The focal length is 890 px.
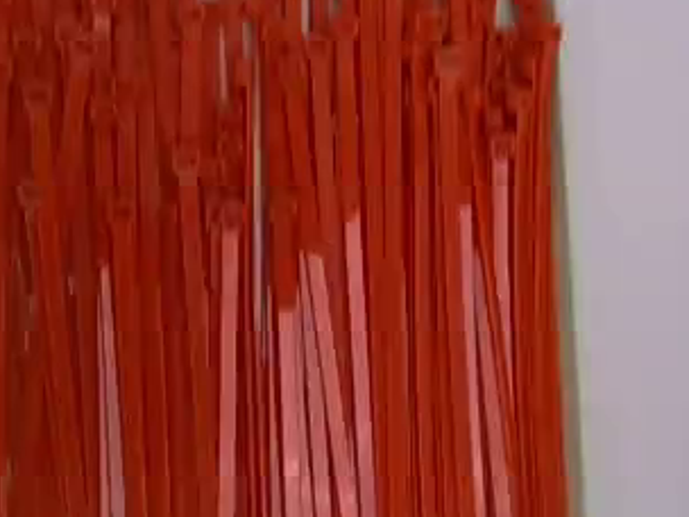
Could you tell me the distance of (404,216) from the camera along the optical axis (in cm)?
31.4

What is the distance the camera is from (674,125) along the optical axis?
1.150 ft

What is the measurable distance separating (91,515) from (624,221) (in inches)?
8.62

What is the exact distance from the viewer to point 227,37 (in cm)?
30.3

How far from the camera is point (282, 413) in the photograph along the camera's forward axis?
29.6 cm

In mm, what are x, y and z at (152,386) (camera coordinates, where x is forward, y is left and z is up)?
(285, 63, -42)

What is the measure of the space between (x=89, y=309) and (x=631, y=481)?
206mm

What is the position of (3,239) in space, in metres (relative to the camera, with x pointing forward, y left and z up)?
(0.276, 0.110, 0.006)

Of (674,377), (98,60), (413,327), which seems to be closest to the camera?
(98,60)

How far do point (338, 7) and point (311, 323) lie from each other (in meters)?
0.111

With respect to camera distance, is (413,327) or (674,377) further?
(674,377)

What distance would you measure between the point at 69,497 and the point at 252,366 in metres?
0.073

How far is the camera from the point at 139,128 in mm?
293

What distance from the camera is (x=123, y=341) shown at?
0.283 metres

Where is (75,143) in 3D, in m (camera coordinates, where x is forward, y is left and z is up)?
(0.283, 0.088, 0.037)

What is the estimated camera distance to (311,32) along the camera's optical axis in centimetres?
31.3

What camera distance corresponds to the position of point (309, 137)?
30.8cm

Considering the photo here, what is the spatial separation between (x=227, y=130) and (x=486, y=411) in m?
0.133

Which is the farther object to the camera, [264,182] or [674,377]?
[674,377]

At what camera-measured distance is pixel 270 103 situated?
0.303 m

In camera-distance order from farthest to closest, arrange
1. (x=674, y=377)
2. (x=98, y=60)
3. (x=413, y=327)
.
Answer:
(x=674, y=377)
(x=413, y=327)
(x=98, y=60)

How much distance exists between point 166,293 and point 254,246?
34 millimetres
